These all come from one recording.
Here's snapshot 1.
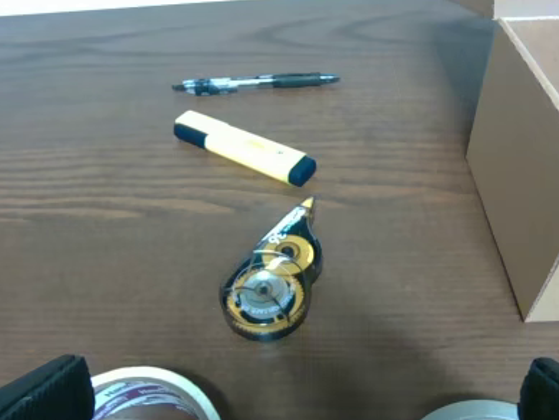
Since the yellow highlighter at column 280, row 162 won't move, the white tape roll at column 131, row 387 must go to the right in the image to meet it.
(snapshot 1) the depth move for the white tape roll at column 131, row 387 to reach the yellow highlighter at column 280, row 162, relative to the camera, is farther
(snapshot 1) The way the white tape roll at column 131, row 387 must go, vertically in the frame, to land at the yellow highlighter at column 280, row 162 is up.
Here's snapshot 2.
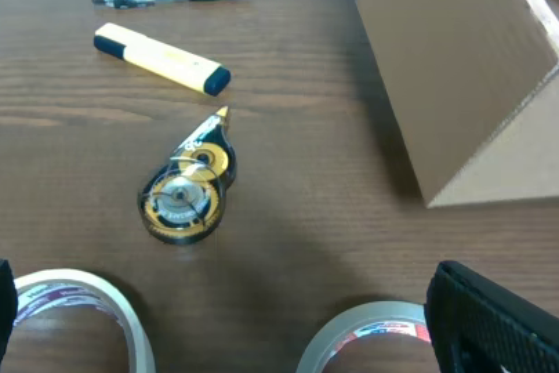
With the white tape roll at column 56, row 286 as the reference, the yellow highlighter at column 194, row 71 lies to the right in the picture.
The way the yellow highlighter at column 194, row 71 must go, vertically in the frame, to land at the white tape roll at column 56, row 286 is down.
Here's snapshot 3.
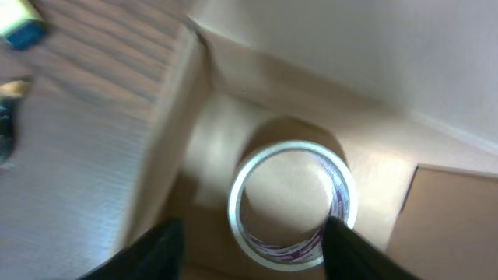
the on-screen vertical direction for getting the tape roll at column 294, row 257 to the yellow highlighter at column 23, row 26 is up
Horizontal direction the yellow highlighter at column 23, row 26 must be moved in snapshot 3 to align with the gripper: right.
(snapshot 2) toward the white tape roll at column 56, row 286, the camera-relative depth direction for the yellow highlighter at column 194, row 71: closer
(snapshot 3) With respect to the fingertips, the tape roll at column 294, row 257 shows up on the right side of the frame.
